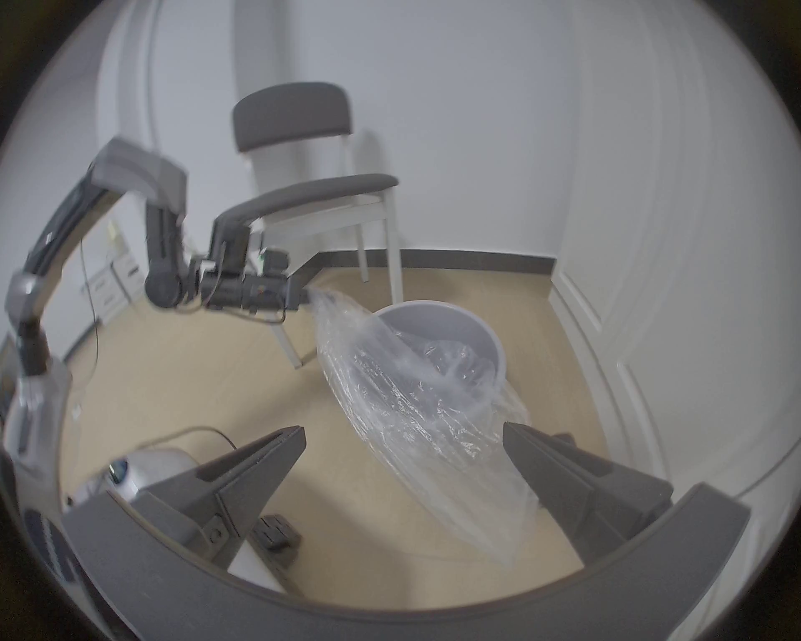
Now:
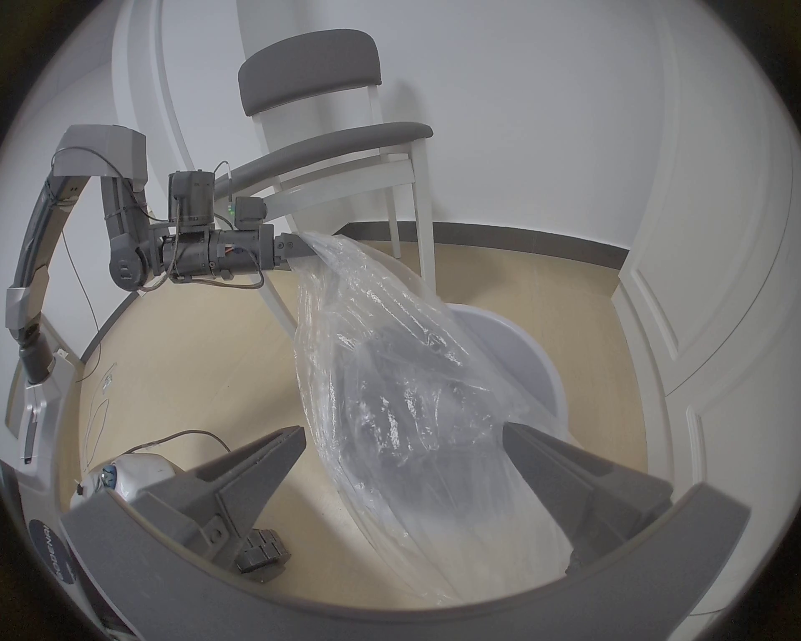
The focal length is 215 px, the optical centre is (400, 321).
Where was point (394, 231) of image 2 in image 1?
[362, 258]
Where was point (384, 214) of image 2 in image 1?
[353, 244]
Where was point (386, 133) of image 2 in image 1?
[367, 184]
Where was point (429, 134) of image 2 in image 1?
[396, 183]
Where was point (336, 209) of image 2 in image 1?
[310, 240]
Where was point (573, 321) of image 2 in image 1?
[517, 319]
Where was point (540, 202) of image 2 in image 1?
[483, 228]
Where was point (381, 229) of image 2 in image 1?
[350, 257]
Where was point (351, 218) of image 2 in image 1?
[321, 248]
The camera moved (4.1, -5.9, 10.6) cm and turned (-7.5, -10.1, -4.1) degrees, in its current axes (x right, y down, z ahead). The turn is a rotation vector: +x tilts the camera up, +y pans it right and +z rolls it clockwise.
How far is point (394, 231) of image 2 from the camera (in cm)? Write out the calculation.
Same point in image 1: (362, 258)
Lens distortion: small
Corrected for the turn = (362, 258) rotated by (7.5, 10.1, 4.1) degrees = (405, 226)
Shift in x = 405 - 394 = 11 px
Pixels from centre = 405 - 400 = 5 px
Depth = (focal length · move right - pixels from centre · move ahead) / shift = (215 · 4.1 - 5 · 10.6) / 11 = (881.5 - 53) / 11 = 828.5 / 11 = 75.3 cm
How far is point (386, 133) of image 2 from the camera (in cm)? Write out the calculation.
Same point in image 1: (367, 184)
Lens distortion: too large to triangulate
Estimated depth ≈ 24.5 cm
